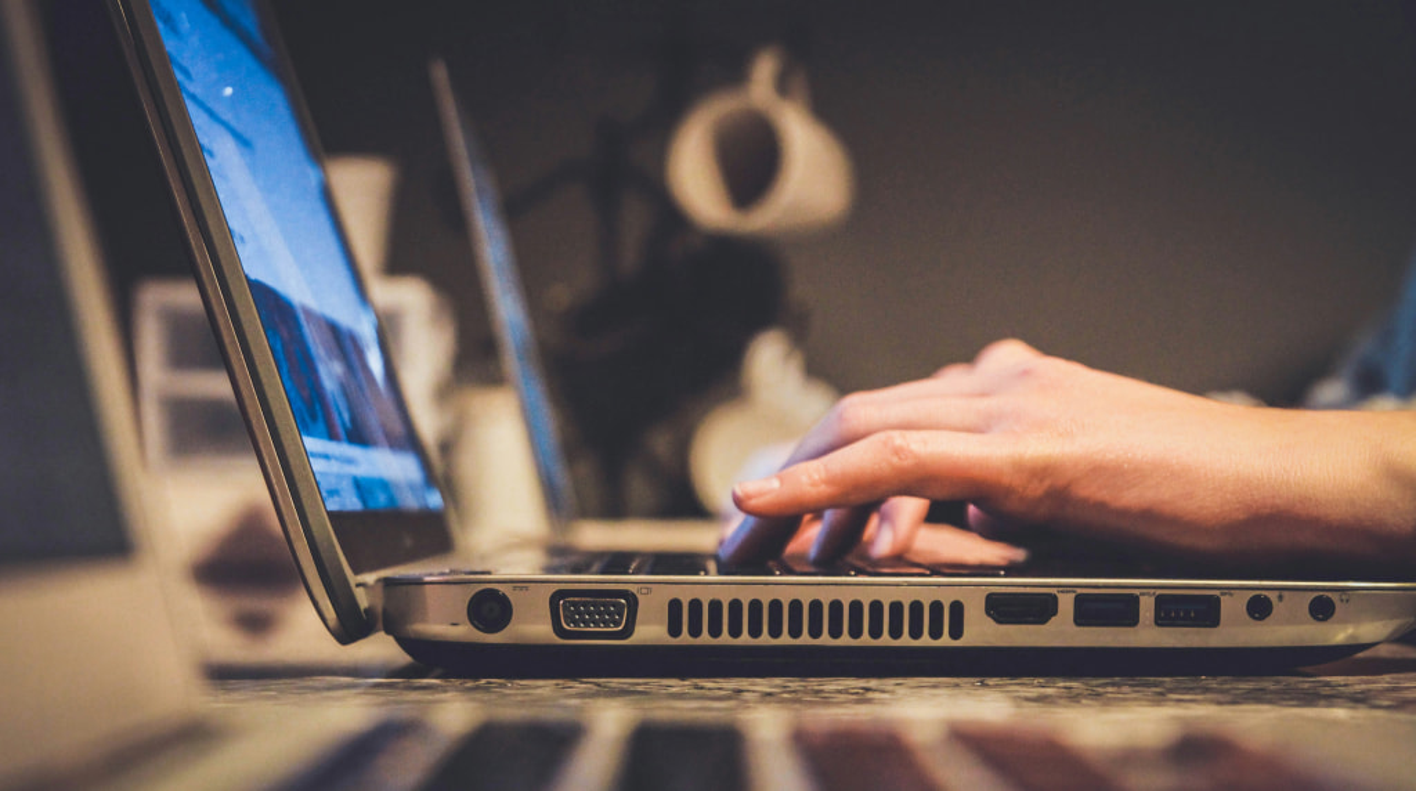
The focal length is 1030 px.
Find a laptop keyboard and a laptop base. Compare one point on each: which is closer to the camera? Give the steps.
Laptop keyboard: at (755, 569), depth ≈ 21.8 cm
Laptop base: at (859, 660), depth ≈ 18.1 cm
Comparison: 18.1 < 21.8
Closer: laptop base
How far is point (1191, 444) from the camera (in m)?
0.212
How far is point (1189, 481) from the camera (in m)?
0.208
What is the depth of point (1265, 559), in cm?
20.9
